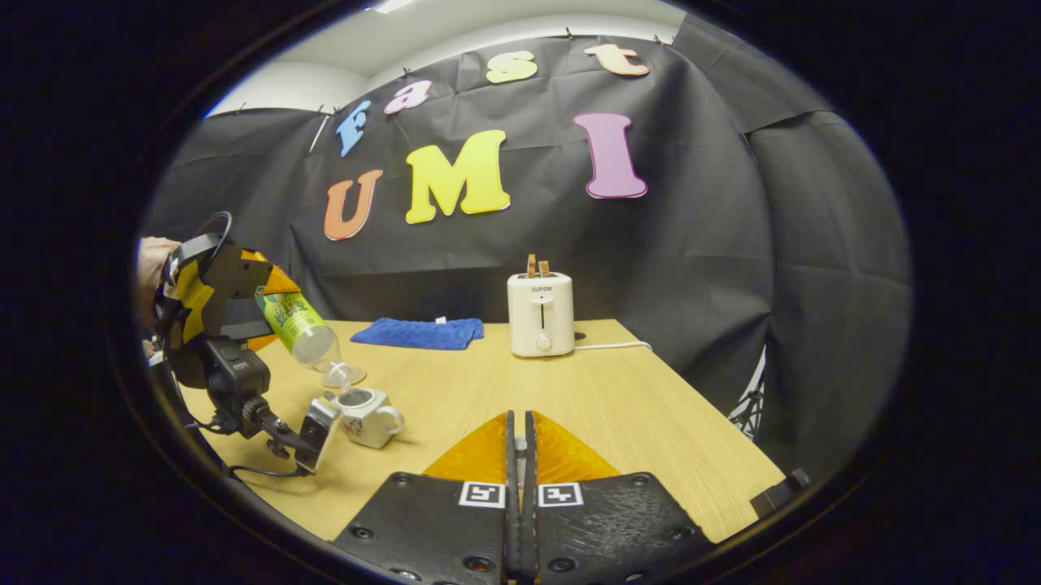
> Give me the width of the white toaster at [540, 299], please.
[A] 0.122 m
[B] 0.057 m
A
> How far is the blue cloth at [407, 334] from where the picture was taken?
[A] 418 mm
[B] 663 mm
B
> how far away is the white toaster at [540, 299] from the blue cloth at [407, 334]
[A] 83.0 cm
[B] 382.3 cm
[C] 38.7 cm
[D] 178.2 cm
C
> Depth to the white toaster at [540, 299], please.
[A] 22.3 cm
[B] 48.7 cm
B
